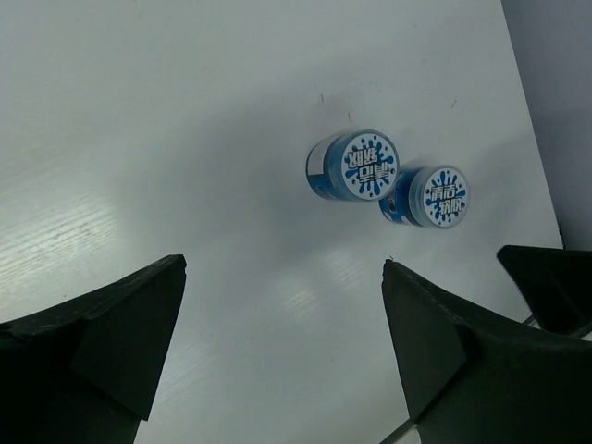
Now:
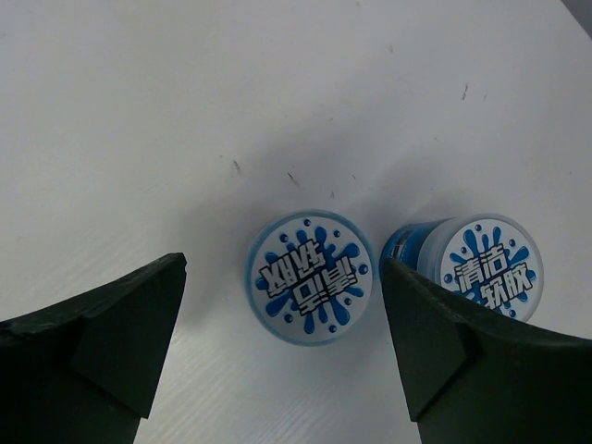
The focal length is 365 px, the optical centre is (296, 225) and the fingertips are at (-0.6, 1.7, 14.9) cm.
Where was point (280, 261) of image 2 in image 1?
[358, 152]
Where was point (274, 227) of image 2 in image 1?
[359, 133]
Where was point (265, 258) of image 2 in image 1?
[352, 148]
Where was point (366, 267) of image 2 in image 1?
[394, 171]
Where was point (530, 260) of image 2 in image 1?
[465, 197]
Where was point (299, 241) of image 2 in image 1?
[369, 145]
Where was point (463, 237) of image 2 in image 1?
[440, 173]
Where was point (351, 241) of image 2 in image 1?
[391, 155]
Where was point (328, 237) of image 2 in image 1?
[382, 148]
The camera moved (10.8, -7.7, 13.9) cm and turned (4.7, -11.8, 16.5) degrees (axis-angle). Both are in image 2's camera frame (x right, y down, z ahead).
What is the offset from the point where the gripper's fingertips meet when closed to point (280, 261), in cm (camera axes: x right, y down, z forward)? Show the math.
Same point in image 1: (358, 152)
Lens distortion: small
Corrected for the turn = (358, 152) rotated by (-4.7, 11.8, -16.5) degrees = (416, 153)
Shift in x = 416 - 280 = 136 px
Pixels from centre = 416 - 296 = 120 px
Depth = (focal length * move right - pixels from centre * move ahead) / shift = (365 * 10.8 - 120 * 13.9) / 136 = (3942 - 1668) / 136 = 2274 / 136 = 16.7 cm
Right of the camera = (x - centre x) * depth / focal length = (280 - 296) * 16.7 / 365 = -0.7 cm
Down from the camera = (y - centre y) * depth / focal length = (261 - 225) * 16.7 / 365 = 1.6 cm
From the fingertips = (right, down, depth) - fingertips = (-0.7, 1.6, 16.7) - (-0.6, 1.7, 14.9) = (-0.1, -0.1, 1.8) cm
Is that point where the fingertips would close? maybe
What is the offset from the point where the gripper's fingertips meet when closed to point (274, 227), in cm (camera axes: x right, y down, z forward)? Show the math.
Same point in image 1: (359, 133)
Lens distortion: small
Corrected for the turn = (359, 133) rotated by (-4.7, 11.8, -16.5) degrees = (411, 135)
Shift in x = 411 - 274 = 137 px
Pixels from centre = 411 - 296 = 115 px
Depth = (focal length * move right - pixels from centre * move ahead) / shift = (365 * 10.8 - 115 * 13.9) / 137 = (3942 - 1598.5) / 137 = 2343.5 / 137 = 17.1 cm
Right of the camera = (x - centre x) * depth / focal length = (274 - 296) * 17.1 / 365 = -1.0 cm
Down from the camera = (y - centre y) * depth / focal length = (227 - 225) * 17.1 / 365 = 0.1 cm
From the fingertips = (right, down, depth) - fingertips = (-1.0, 0.1, 17.1) - (-0.6, 1.7, 14.9) = (-0.4, -1.6, 2.2) cm
Is that point where the fingertips would close? no
